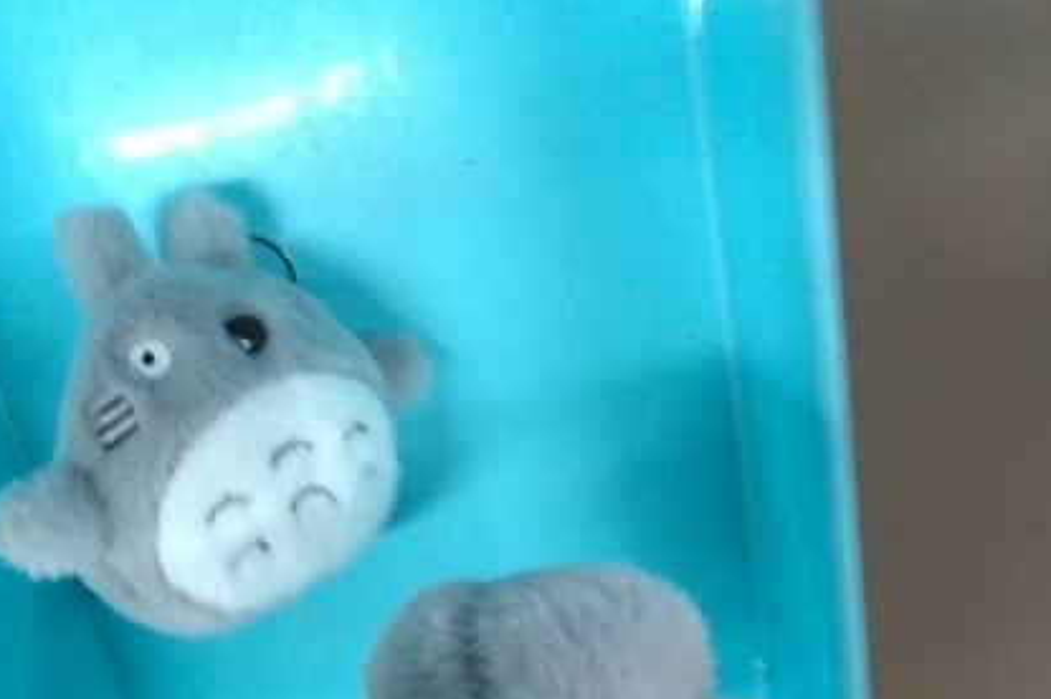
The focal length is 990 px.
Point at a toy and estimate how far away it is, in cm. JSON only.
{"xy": [221, 472], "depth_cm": 22.6}
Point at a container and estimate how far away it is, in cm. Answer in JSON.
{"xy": [497, 72], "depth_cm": 25.7}
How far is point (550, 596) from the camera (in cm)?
15.0
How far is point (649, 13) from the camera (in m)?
0.252
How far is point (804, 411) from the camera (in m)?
0.215
